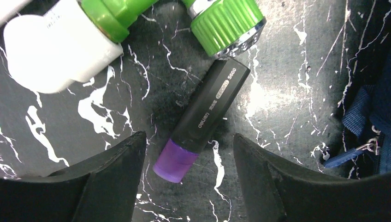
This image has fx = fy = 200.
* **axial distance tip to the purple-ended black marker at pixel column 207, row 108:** 11 mm.
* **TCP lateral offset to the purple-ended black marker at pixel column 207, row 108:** 13 mm to the right.
